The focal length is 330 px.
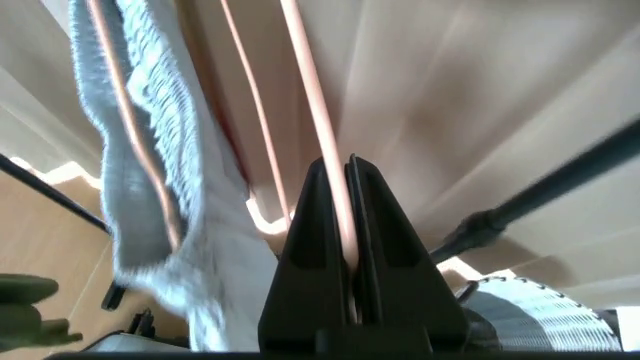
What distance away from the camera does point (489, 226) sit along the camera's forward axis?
1.025 feet

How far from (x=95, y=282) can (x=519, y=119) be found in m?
1.24

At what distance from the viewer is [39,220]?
43.36 inches

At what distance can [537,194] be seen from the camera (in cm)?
25.5

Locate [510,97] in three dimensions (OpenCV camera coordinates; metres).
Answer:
(0.244, -0.110, 0.412)

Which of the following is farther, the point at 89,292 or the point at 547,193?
the point at 89,292

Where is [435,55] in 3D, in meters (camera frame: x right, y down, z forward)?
(0.148, -0.164, 0.412)

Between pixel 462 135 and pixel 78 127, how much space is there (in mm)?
886

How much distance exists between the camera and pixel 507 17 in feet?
1.12

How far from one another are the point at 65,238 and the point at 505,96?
1326 millimetres

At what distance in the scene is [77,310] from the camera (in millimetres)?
1009

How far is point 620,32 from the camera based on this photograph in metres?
0.30

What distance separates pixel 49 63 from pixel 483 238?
771 millimetres

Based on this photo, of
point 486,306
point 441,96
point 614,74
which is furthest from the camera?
point 486,306

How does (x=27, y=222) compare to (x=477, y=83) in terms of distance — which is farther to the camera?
(x=27, y=222)

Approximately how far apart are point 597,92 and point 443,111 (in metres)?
0.18

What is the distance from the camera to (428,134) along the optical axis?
53.2 cm

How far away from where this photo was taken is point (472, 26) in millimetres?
365

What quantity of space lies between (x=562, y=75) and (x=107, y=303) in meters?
1.25

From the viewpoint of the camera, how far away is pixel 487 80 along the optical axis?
0.41 metres

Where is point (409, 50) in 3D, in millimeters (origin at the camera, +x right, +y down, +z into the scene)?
(115, -170, 413)

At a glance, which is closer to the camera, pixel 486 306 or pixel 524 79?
pixel 524 79

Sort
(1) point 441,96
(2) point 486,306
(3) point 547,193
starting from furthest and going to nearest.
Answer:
(2) point 486,306 > (1) point 441,96 > (3) point 547,193
